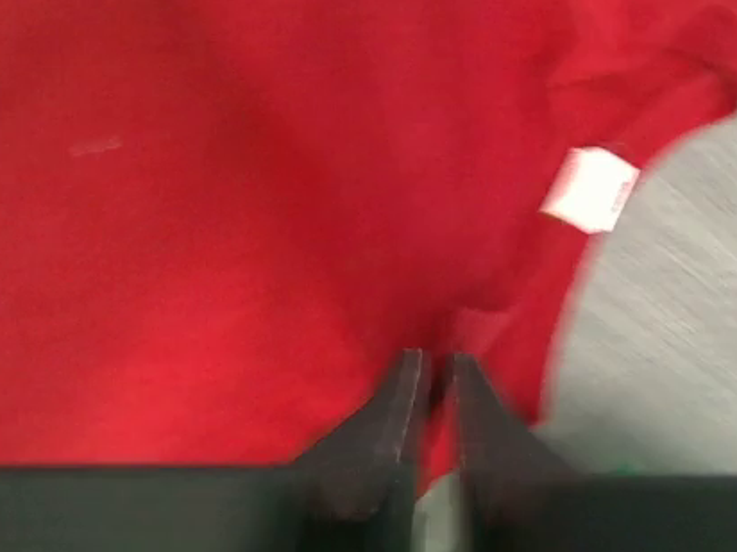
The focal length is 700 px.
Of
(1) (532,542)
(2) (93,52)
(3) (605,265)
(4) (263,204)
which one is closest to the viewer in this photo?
(1) (532,542)

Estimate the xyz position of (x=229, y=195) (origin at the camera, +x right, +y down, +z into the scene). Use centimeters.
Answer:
(-4.3, -2.5, 22.5)

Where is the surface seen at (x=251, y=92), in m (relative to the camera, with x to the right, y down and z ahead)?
(-0.035, -0.056, 0.217)

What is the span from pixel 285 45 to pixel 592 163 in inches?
4.50

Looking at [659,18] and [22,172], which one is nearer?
[22,172]

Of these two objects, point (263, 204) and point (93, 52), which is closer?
point (93, 52)

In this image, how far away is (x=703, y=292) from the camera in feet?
0.925

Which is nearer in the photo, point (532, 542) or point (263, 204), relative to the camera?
point (532, 542)

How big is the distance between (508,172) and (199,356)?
121 millimetres

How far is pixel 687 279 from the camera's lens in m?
0.278

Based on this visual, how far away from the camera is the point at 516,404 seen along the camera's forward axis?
26.7 cm

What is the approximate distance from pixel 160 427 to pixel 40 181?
3.43 inches

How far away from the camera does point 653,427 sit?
294 mm

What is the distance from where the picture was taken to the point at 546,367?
26.8 cm

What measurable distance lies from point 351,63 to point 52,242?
10.4 centimetres

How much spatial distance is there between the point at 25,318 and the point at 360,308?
4.02 inches

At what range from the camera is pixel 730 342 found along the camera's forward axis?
11.51 inches

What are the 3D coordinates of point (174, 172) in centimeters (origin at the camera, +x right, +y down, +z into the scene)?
(-5.8, -3.1, 21.9)

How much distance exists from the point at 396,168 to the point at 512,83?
49 millimetres

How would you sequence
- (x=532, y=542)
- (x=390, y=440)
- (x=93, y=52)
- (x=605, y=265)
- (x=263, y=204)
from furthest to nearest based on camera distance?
(x=605, y=265), (x=263, y=204), (x=93, y=52), (x=390, y=440), (x=532, y=542)

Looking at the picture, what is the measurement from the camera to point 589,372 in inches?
10.95

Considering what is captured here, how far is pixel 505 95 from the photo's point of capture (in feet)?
0.761

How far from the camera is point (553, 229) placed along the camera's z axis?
251 mm
